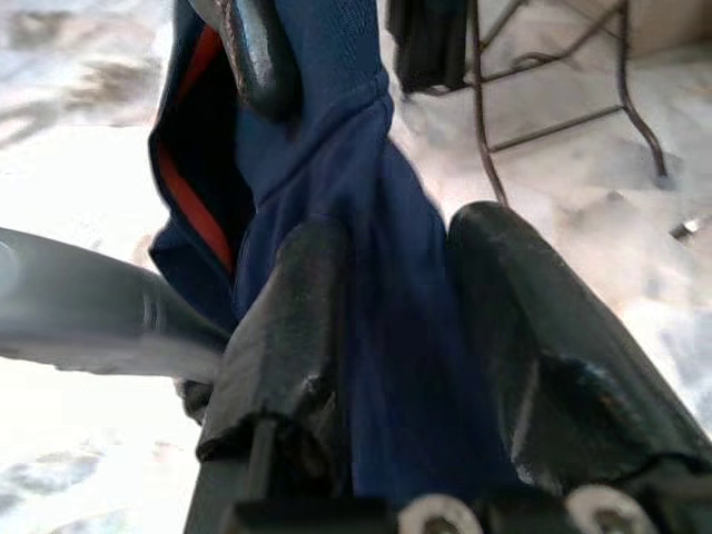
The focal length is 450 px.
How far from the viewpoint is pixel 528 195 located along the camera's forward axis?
106.8cm

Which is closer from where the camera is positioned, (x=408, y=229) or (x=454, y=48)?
(x=408, y=229)

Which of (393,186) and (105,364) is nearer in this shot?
(393,186)

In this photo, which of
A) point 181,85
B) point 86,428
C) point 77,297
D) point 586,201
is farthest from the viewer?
point 586,201

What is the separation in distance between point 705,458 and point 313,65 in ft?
0.326

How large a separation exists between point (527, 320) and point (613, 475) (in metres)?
0.030

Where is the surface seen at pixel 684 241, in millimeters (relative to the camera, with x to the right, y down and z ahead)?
(719, -41, 973)

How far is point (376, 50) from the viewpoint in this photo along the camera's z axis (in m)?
0.094

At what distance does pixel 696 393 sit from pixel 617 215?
40.8cm

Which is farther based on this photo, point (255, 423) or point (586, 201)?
point (586, 201)

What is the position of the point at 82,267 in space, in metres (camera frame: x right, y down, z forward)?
(-0.199, 0.005, 0.320)

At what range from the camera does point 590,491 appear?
0.203 ft

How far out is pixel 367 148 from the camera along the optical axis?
9.4 centimetres

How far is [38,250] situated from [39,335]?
0.188ft

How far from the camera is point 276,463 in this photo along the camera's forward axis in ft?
0.225

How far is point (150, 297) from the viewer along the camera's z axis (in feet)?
1.191

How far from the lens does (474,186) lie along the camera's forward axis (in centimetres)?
110.5

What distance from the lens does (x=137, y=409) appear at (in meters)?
0.859

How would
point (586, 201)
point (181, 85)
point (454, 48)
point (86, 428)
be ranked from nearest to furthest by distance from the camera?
point (181, 85) → point (454, 48) → point (86, 428) → point (586, 201)

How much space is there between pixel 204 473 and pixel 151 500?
33.97 inches

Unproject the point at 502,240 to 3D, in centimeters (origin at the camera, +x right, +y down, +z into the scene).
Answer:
(2.5, -0.3, 7.5)

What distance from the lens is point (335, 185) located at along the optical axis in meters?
0.095

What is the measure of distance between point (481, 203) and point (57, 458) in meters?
1.010
